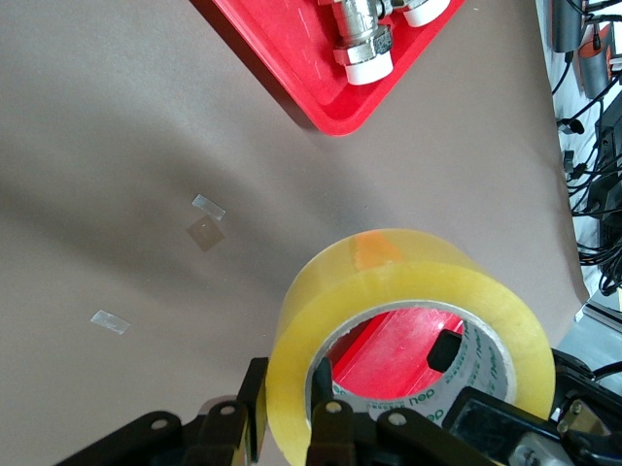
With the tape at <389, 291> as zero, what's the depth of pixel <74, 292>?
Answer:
173 millimeters.
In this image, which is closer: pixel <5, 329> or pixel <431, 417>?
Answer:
Pixel <431, 417>.
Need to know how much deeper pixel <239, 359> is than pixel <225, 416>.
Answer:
316 millimeters.
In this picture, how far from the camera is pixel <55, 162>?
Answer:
261 millimeters.
